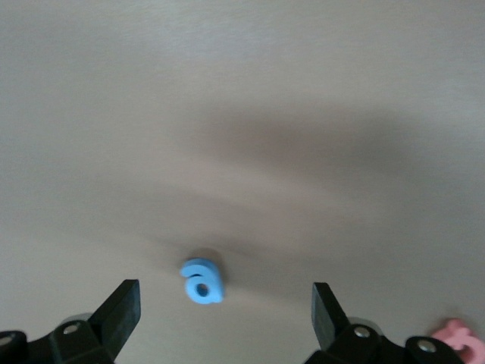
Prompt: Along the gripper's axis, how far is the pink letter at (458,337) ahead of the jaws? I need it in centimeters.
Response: 2.5 centimeters

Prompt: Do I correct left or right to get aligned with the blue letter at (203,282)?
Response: Left

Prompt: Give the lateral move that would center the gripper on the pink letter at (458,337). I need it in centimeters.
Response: Right: 15.1 centimeters

